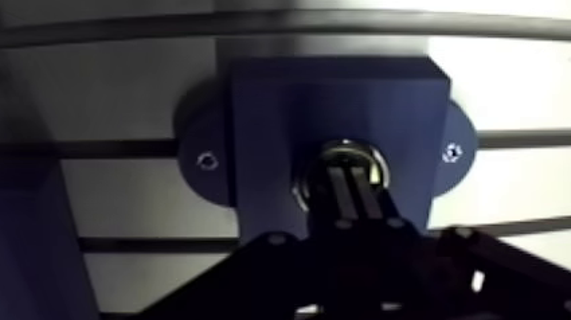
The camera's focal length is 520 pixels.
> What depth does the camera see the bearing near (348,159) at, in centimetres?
Approx. 17.5 centimetres
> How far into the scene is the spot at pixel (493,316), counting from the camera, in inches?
Approx. 3.6 inches
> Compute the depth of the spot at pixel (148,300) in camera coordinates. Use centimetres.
Approx. 24.3 centimetres
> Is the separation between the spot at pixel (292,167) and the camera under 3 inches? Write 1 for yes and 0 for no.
0
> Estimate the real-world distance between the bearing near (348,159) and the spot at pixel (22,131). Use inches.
Approx. 5.2 inches
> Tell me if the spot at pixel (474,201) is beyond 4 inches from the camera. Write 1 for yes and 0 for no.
1
